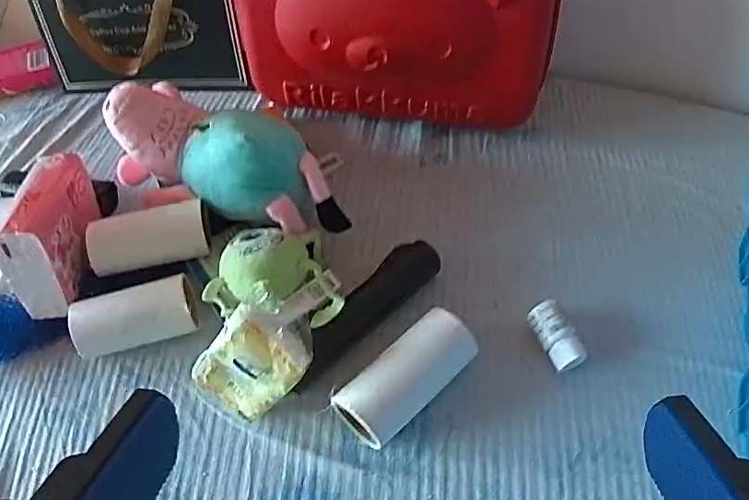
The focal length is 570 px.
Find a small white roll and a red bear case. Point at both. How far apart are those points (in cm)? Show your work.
Small white roll: pixel (556, 337), depth ≈ 40.2 cm
Red bear case: pixel (397, 7), depth ≈ 44.1 cm
Offset in the image plane ≈ 28.7 cm
Depth offset = 44.1 − 40.2 = 3.9 cm
Total distance = √(offset in the image plane² + depth offset²) = √(28.7² + 3.9²) = 29.0 cm
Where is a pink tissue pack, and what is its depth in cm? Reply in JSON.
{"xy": [42, 229], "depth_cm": 36.4}
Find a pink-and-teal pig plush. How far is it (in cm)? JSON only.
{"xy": [213, 155], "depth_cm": 40.8}
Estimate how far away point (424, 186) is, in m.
0.53
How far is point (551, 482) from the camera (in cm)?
35.7
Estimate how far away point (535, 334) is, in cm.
41.7
